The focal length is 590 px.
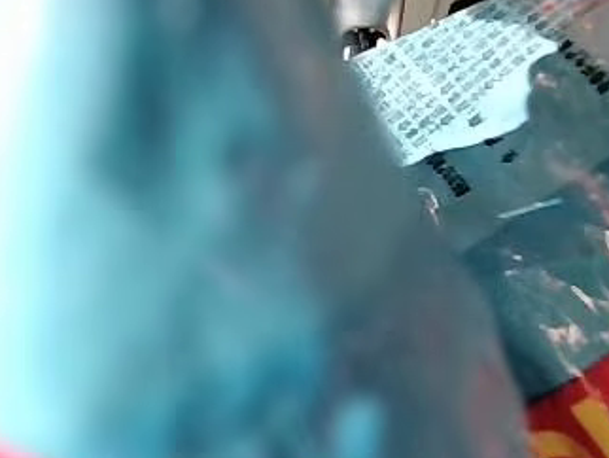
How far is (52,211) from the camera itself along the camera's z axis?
2.67 inches

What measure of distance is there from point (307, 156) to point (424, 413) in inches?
1.44

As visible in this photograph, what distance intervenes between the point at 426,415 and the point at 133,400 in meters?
0.036

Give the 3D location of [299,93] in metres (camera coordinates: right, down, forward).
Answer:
(-0.001, -0.019, 0.081)

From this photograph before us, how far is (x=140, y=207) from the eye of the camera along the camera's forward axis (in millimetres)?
71

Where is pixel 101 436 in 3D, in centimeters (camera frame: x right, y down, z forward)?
(-2.2, 2.3, 6.6)

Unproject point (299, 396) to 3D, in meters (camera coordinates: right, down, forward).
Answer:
(-0.001, 0.021, 0.074)

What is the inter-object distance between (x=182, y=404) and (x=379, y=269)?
3.2 centimetres

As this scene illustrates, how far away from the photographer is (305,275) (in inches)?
3.08

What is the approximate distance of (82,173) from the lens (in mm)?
69

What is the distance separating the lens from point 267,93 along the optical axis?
0.253ft

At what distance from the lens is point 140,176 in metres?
0.071

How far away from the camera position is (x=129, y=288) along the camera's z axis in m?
0.070

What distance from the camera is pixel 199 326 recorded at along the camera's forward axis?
0.239 ft

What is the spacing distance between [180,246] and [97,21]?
28 mm

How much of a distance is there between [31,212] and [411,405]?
2.05 inches

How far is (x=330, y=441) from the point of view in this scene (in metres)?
0.074
